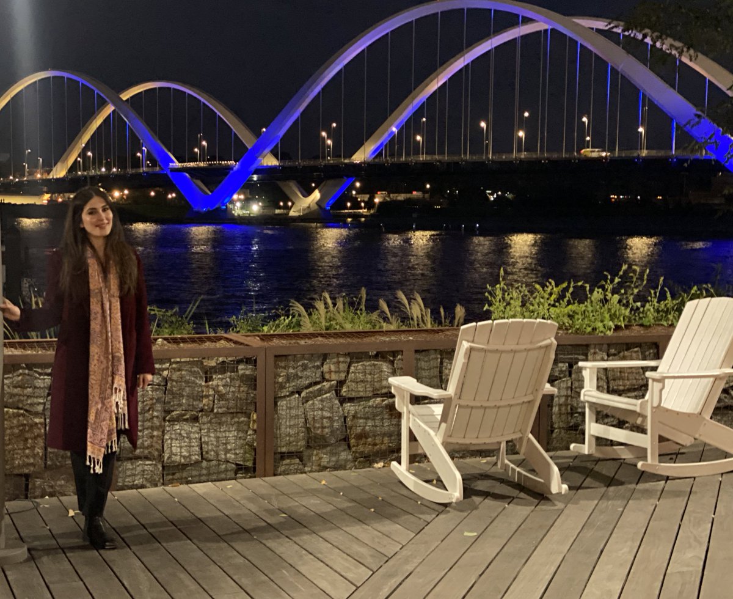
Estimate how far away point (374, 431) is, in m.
4.562
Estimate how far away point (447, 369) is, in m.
4.723
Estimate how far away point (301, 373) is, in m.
4.383
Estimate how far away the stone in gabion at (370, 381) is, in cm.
453.9
